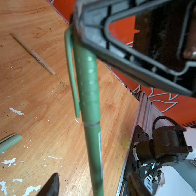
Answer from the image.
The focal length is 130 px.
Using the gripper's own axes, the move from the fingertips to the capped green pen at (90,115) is 0 centimetres to the left, 5 centimetres up and 1 centimetre forward.
